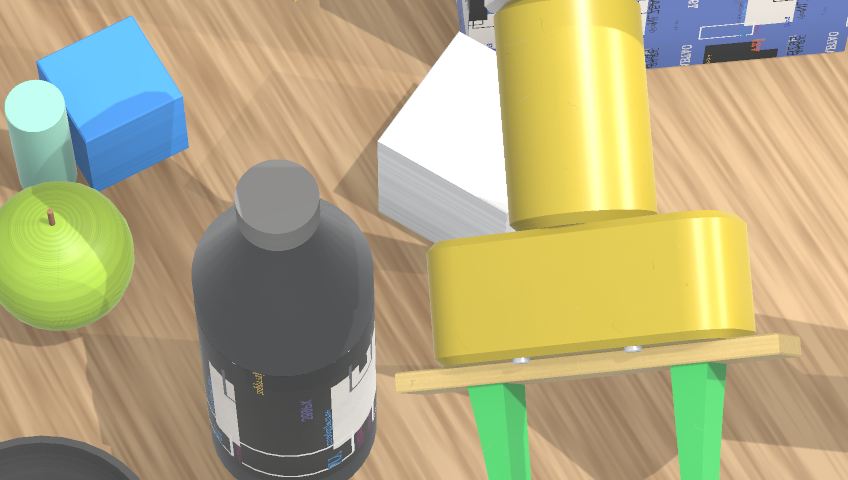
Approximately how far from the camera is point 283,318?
3.944 ft

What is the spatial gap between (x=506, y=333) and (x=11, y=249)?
1.380ft

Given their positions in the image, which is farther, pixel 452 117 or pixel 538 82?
pixel 452 117

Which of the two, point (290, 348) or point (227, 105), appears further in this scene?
point (227, 105)

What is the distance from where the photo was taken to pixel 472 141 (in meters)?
1.34

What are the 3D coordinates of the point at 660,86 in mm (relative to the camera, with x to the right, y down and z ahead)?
(101, -65, 1419)

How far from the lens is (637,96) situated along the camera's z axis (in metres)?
0.95

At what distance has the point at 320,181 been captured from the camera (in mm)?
1397

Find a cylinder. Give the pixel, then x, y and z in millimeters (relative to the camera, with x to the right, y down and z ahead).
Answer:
(40, 133), at (-154, -43, 1342)

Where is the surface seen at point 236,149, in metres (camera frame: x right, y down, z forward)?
(-0.079, -0.038, 1.404)

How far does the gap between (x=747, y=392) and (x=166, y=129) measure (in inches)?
10.34

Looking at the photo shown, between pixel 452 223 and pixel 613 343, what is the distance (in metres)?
0.42

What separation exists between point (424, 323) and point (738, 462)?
5.53 inches

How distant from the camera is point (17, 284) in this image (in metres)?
1.32

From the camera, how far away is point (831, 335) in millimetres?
1364

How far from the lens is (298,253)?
1188mm

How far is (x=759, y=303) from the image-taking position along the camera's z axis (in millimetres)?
1371

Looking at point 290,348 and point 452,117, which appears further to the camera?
point 452,117
